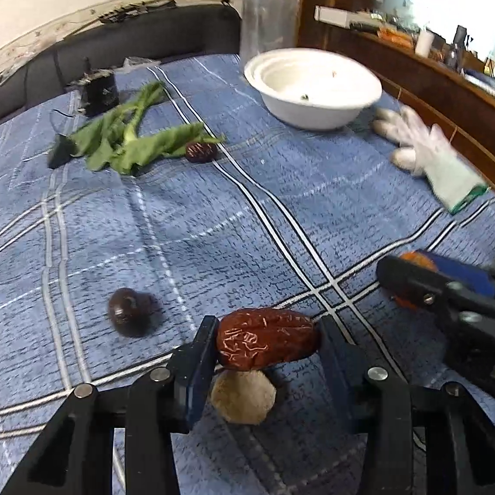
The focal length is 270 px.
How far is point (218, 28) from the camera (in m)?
0.82
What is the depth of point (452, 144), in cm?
48.5
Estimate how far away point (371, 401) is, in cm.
6.9
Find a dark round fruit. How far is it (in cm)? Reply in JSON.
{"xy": [127, 311], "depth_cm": 11.7}
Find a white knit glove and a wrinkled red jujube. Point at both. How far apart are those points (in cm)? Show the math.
White knit glove: pixel (429, 151), depth ≈ 22.5 cm
Wrinkled red jujube: pixel (268, 338), depth ≈ 10.7 cm
Difference in the image plane ≈ 21.6 cm
Depth difference = 22.5 - 10.7 = 11.8 cm
Straight-line distance = sqrt(difference in the image plane^2 + depth difference^2) = sqrt(21.6^2 + 11.8^2) = 24.6 cm
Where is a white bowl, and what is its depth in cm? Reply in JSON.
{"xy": [312, 88], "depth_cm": 29.0}
